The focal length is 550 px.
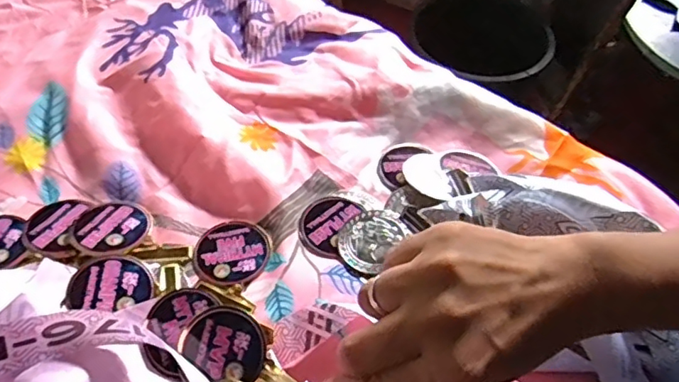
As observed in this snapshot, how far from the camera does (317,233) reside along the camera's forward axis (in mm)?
379

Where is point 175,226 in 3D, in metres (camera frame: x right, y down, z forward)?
(-0.113, 0.024, 0.381)

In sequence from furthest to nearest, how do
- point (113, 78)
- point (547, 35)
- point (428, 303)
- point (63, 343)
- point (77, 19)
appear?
point (547, 35) → point (77, 19) → point (113, 78) → point (63, 343) → point (428, 303)

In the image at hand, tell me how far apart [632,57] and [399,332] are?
33.78 inches

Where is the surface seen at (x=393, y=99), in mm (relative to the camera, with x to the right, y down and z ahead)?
(44, -75, 452)

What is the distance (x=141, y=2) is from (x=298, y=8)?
15.2cm

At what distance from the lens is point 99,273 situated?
0.34 metres

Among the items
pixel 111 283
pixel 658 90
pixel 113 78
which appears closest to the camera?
pixel 111 283

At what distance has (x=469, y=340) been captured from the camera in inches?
8.97

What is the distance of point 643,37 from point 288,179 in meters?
0.78

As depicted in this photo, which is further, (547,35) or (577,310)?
(547,35)

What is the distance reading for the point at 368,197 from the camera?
407mm

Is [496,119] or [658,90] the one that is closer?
[496,119]

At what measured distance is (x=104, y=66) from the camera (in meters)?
0.47

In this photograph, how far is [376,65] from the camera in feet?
1.53

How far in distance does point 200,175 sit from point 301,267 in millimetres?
104

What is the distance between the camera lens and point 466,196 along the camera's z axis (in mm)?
377

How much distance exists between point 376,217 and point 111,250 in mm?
177

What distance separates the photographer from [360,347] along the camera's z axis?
243mm

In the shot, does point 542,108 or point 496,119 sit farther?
point 542,108

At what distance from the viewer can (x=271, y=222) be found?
0.38 metres

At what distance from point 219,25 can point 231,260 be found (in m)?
0.25

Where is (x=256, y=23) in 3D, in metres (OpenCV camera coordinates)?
(-0.077, -0.155, 0.511)
